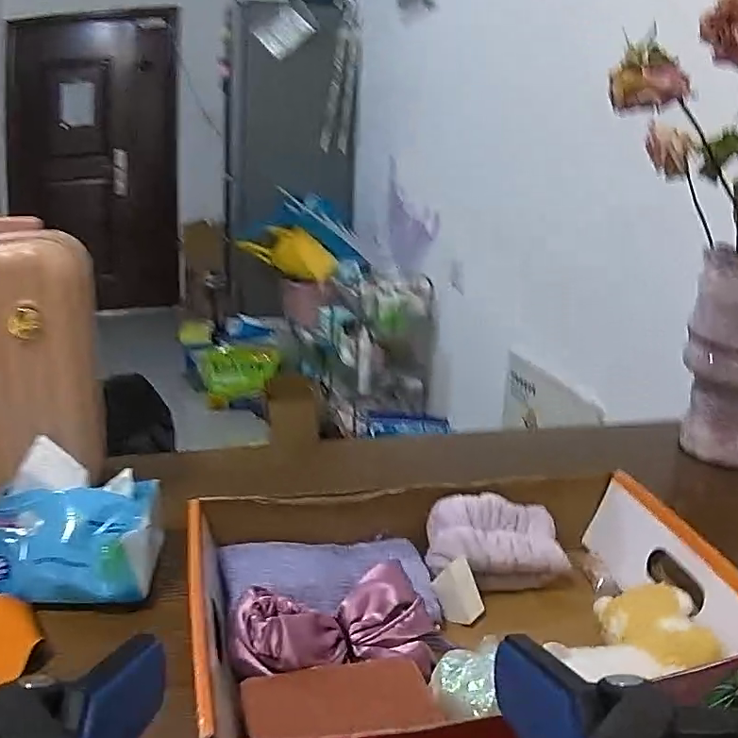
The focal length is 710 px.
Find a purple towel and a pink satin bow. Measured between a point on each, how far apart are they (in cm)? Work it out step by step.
Purple towel: at (306, 574), depth ≈ 45.4 cm
Pink satin bow: at (379, 620), depth ≈ 40.1 cm
Gap across the image ≈ 4.8 cm
Depth gap = 45.4 − 40.1 = 5.3 cm
Total distance = √(gap across the image² + depth gap²) = √(4.8² + 5.3²) = 7.2 cm
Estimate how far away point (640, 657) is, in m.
0.356
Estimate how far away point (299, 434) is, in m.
2.337
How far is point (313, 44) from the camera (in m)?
2.679
